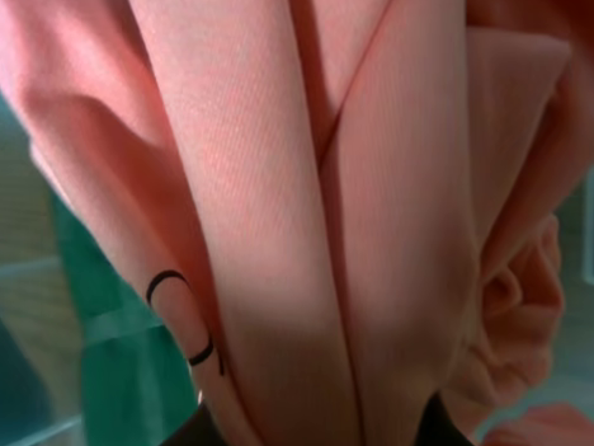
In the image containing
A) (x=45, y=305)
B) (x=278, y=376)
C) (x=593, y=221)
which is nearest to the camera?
(x=278, y=376)

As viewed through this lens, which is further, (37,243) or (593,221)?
(37,243)

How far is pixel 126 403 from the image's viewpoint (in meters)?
0.198

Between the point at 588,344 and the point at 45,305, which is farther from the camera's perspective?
the point at 45,305

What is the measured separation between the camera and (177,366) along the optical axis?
0.586 feet

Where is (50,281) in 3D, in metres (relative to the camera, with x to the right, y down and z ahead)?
(-0.160, 0.038, 0.277)

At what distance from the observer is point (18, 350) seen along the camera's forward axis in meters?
0.286

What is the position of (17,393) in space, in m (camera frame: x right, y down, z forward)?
(-0.187, 0.114, 0.286)

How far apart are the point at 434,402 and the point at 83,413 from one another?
21.5cm

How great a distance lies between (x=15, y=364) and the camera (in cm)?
28.7

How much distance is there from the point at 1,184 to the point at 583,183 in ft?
1.142

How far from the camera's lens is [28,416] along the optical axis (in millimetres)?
283

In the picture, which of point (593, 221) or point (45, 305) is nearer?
point (593, 221)

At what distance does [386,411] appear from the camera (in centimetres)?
6.2

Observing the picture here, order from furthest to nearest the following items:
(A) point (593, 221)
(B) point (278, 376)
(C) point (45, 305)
(C) point (45, 305) > (A) point (593, 221) > (B) point (278, 376)

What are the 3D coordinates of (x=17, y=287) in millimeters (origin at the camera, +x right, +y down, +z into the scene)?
(-187, 43, 285)

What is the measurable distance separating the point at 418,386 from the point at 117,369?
0.180 metres

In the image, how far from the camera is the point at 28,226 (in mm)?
282

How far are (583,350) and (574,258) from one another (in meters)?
0.043

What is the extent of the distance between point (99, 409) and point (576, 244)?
0.800 ft

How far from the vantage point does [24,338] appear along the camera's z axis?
0.932ft

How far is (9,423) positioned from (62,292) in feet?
0.325

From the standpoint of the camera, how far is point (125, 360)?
198 millimetres
